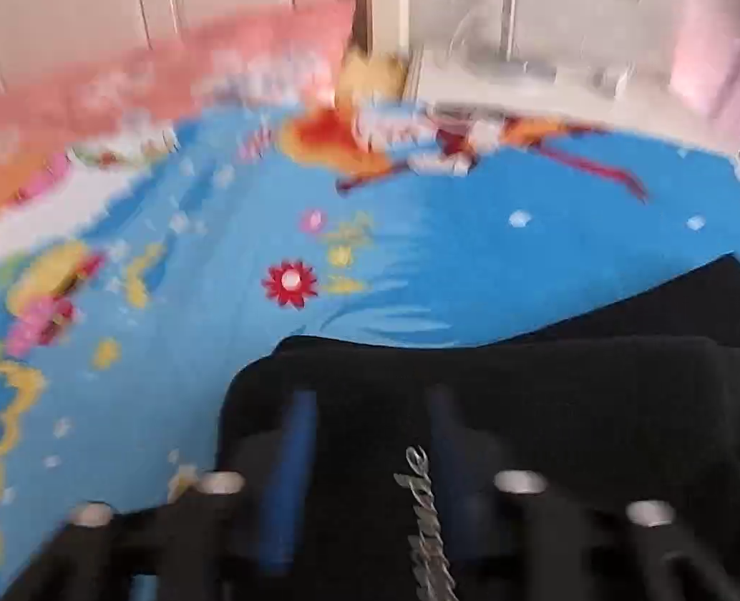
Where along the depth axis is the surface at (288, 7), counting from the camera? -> 0.605 meters
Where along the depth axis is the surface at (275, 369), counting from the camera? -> 0.157 meters
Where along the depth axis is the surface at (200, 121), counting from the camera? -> 0.429 meters
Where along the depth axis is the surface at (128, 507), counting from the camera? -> 0.167 meters
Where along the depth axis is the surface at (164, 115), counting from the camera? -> 0.447 meters
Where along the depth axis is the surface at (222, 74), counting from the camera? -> 0.466 meters
